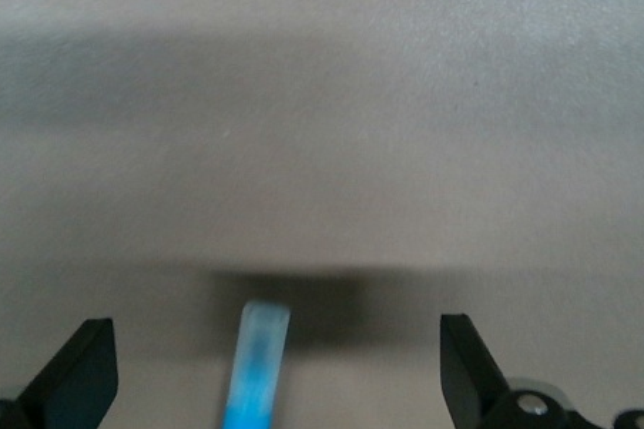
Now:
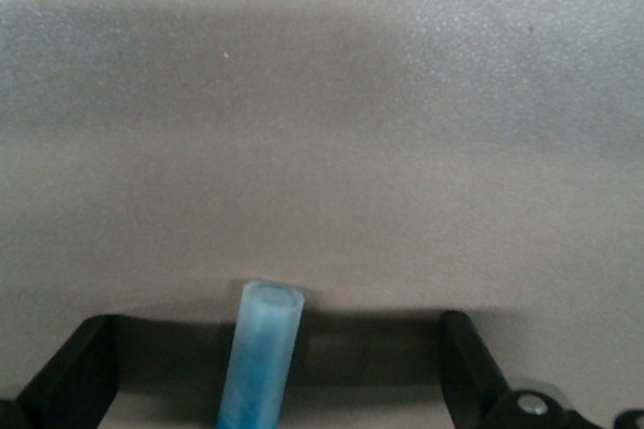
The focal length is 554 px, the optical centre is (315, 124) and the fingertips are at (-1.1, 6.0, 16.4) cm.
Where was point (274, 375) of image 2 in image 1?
[267, 374]
